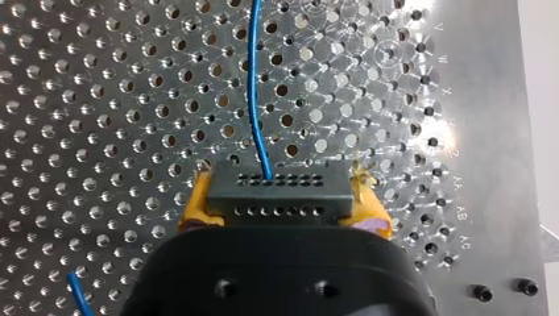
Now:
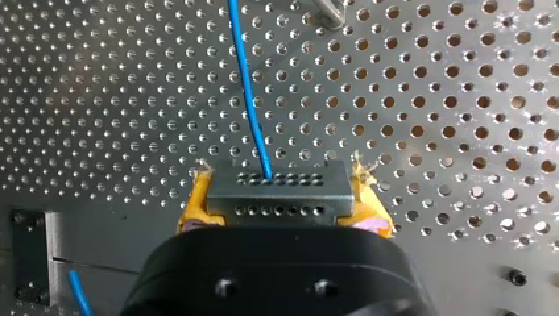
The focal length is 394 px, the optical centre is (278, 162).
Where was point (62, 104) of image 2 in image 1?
out of view
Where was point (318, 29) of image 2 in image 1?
out of view
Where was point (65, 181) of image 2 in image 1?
out of view
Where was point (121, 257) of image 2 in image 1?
out of view
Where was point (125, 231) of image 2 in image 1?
out of view
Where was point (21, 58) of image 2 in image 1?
out of view
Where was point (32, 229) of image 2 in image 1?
out of view
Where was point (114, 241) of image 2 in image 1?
out of view
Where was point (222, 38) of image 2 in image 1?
out of view
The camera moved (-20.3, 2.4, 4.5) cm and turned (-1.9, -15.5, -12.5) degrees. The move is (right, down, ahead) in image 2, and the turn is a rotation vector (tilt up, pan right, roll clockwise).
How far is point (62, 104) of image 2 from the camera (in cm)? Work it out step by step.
Match in image 1: out of view, so can't triangulate
Depth by eye ≈ 38.1 cm
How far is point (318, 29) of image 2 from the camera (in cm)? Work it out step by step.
Match in image 1: out of view, so can't triangulate
Depth by eye ≈ 28.8 cm
